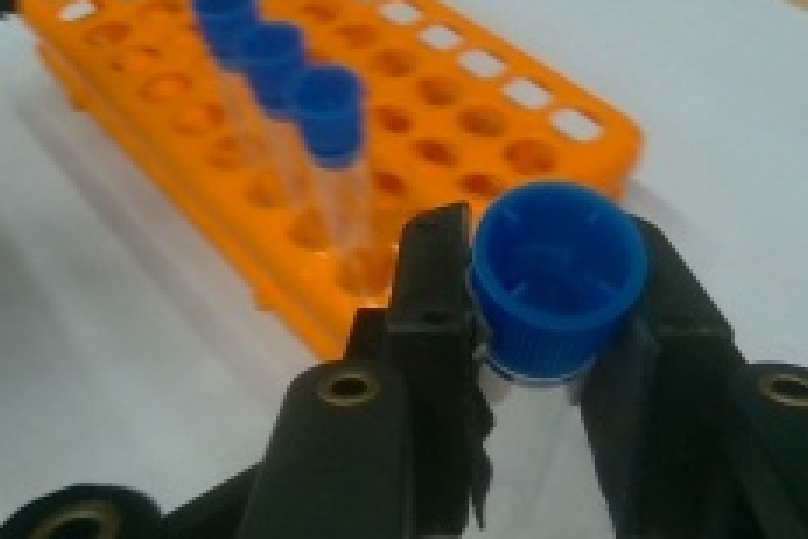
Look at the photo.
| required jaw opening for the blue cap seen at (x=557, y=243) | 1.8 cm. |
| direct distance the orange rack seen at (x=484, y=124)–the blue cap seen at (x=557, y=243) | 17.8 cm. |
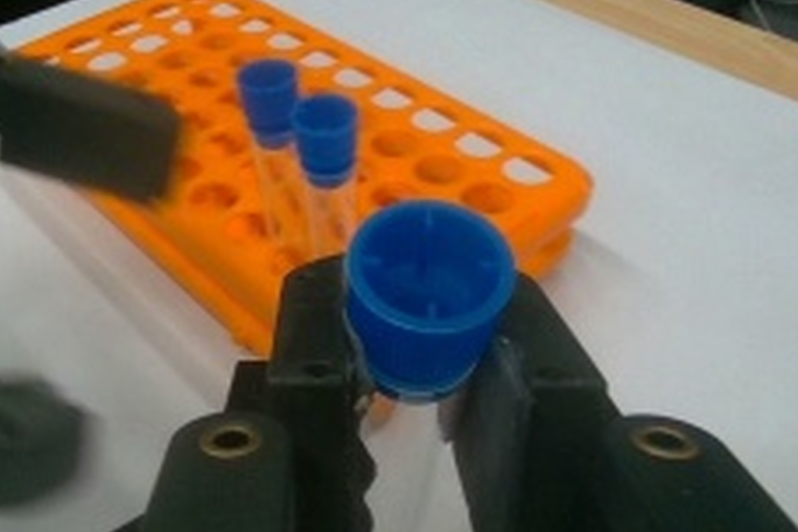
| direct distance the orange rack seen at (x=173, y=43)–the blue-capped test tube seen at (x=264, y=78) | 17.4 cm. |
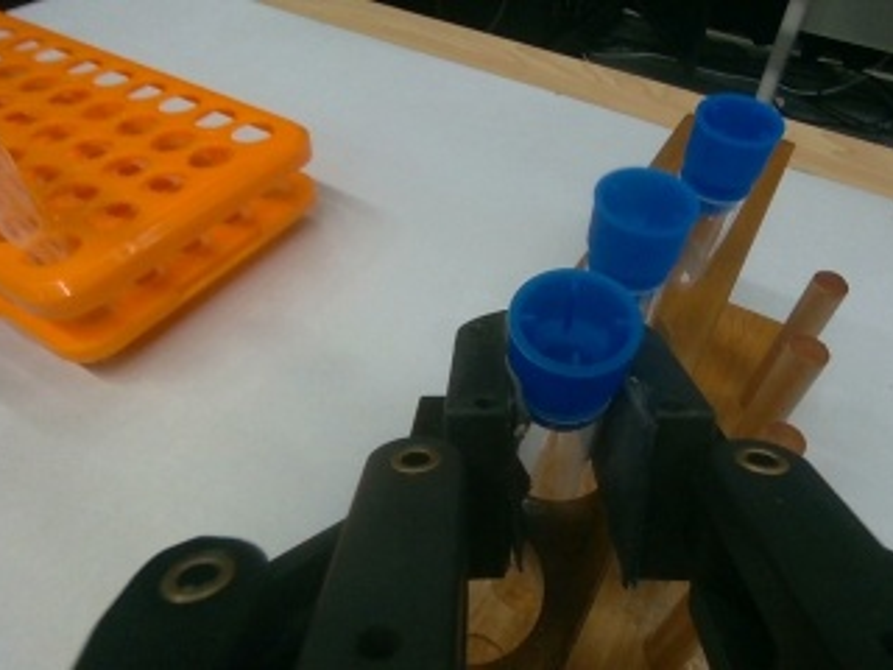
| direct distance the orange rack seen at (x=160, y=166)–the blue cap seen at (x=738, y=129) | 21.2 cm. |
